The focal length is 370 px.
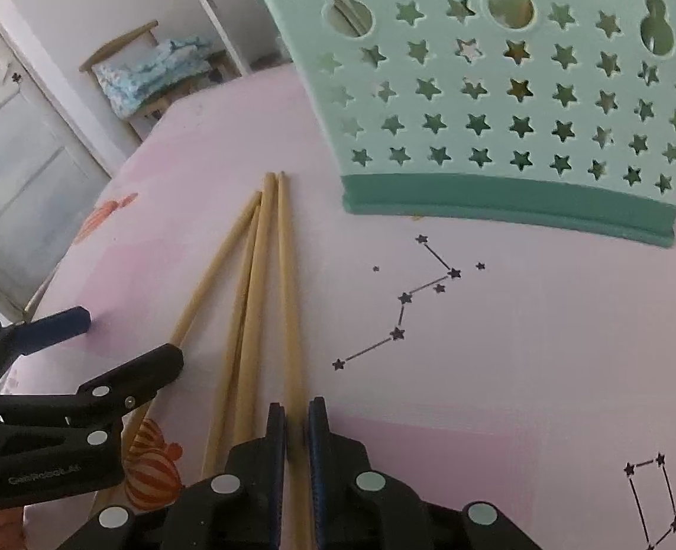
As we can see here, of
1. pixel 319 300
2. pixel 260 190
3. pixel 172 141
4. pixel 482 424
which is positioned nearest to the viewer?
pixel 482 424

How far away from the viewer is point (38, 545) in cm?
10.1

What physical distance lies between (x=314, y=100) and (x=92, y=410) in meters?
0.155

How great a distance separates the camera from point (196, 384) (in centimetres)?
14.8

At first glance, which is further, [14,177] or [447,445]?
[14,177]

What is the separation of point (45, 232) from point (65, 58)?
0.836 metres

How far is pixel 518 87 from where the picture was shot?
11.4 cm

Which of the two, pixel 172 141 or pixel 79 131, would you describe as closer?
pixel 172 141

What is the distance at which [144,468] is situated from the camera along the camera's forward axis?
0.407ft

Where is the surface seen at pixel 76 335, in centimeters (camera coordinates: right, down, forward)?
(-16.9, 3.4, 18.9)

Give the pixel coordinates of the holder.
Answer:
(492,88)

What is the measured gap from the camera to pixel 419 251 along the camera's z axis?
6.52 inches

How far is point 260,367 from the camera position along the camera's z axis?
0.146m

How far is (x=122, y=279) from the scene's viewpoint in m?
0.223

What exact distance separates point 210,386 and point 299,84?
0.344 meters

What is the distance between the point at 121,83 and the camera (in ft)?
3.327

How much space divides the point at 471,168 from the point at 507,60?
0.055m

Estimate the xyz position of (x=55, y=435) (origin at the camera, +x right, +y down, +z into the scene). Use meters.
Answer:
(-0.092, 0.050, 0.083)
